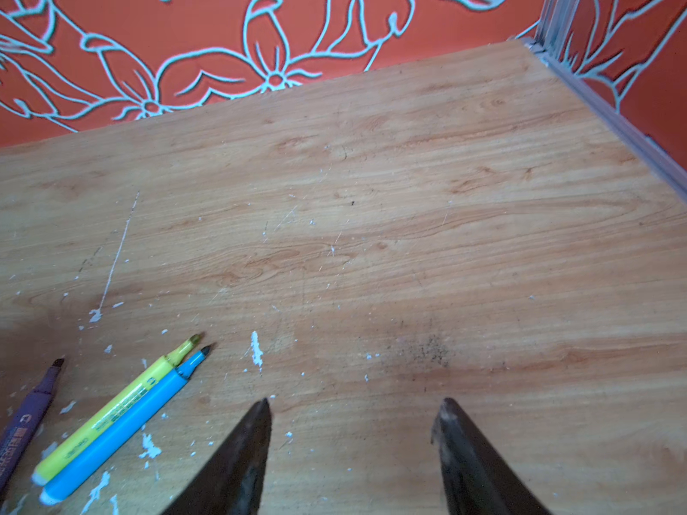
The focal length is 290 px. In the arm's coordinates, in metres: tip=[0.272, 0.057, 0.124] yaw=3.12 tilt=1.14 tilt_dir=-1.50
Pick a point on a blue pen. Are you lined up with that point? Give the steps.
Blue pen: pixel (141, 412)
Going straight down, the gripper lands at: (385, 450)
Gap right in the image ≈ -0.172 m
Gap up in the image ≈ 0.024 m
Image right, in the arm's axes = (cos(yaw), sin(yaw)) = (cos(3.12), sin(3.12)) = (-1.000, 0.022)
Image up, in the arm's axes = (-sin(yaw), cos(yaw)) = (-0.022, -1.000)
Move = gap right × image right + gap up × image up = -0.172 × (-1.000, 0.022) + 0.024 × (-0.022, -1.000) = (0.171, -0.028) m
New position = tip + move = (0.272, 0.057) + (0.171, -0.028) = (0.443, 0.029) m
Distance to move = √(0.171² + (-0.028)²) = 0.173 m
Lined up (within 0.02 m)? 0.173 ≥ 0.02, so no
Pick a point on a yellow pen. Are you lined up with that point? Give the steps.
Yellow pen: pixel (73, 446)
Going straight down, the gripper lands at: (385, 450)
Gap right in the image ≈ -0.214 m
Gap up in the image ≈ 0.005 m
Image right, in the arm's axes = (cos(yaw), sin(yaw)) = (cos(3.12), sin(3.12)) = (-1.000, 0.022)
Image up, in the arm's axes = (-sin(yaw), cos(yaw)) = (-0.022, -1.000)
Move = gap right × image right + gap up × image up = -0.214 × (-1.000, 0.022) + 0.005 × (-0.022, -1.000) = (0.214, -0.010) m
New position = tip + move = (0.272, 0.057) + (0.214, -0.010) = (0.486, 0.047) m
Distance to move = √(0.214² + (-0.010)²) = 0.214 m
Lined up (within 0.02 m)? 0.214 ≥ 0.02, so no
